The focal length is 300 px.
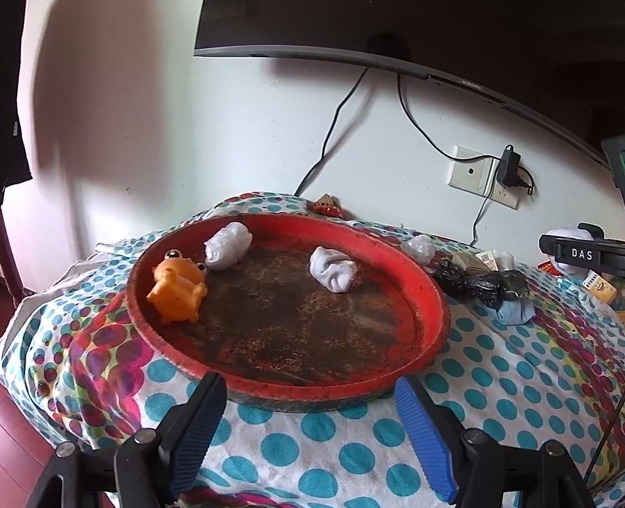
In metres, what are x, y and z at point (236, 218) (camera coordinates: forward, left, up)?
(0.414, 0.108, 0.052)

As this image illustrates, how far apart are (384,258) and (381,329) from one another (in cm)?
13.6

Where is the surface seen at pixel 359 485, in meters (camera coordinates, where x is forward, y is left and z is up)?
(0.141, -0.030, -0.141)

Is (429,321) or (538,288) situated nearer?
(429,321)

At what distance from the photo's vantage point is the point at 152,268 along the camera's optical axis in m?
0.28

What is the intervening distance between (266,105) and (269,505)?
2.071 feet

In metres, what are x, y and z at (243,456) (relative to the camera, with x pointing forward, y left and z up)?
(0.151, 0.043, -0.124)

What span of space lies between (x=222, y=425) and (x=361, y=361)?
0.13m

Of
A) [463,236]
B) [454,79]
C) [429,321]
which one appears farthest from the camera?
[463,236]

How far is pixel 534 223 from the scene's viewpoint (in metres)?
0.54

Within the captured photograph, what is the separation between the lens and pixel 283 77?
1.692ft

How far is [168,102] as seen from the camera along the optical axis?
55.9 cm

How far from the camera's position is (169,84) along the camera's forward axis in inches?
21.25

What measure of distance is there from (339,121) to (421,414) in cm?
55.4

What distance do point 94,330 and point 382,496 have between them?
27.6 cm

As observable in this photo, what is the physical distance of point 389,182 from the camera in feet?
1.88

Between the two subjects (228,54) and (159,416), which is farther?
(228,54)

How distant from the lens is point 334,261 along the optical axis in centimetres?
34.4

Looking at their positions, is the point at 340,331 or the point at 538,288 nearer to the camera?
the point at 340,331

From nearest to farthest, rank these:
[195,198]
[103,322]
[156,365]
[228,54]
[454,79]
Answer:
[156,365], [103,322], [454,79], [228,54], [195,198]

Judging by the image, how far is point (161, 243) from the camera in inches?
12.35

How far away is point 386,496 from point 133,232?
0.82m

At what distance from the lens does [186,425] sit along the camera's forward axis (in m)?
0.07
